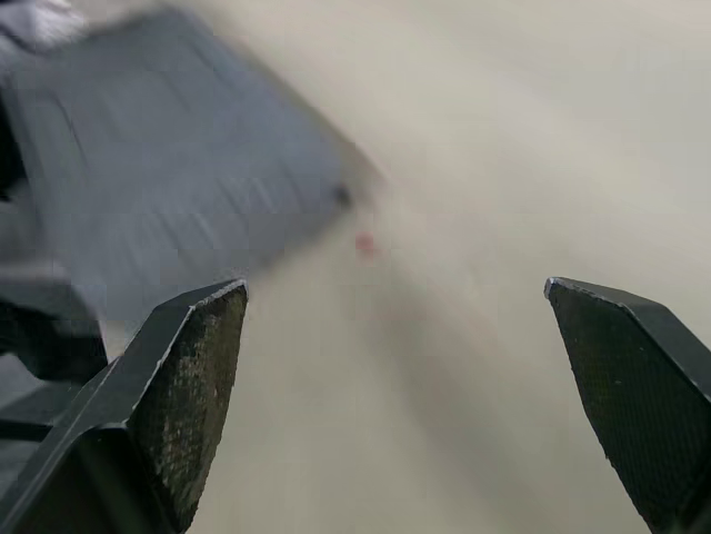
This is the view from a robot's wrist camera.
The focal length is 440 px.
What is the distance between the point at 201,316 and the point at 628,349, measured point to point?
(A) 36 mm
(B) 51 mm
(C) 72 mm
C
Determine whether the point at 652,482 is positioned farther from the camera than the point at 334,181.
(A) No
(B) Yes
A
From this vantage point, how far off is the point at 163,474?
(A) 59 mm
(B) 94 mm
A
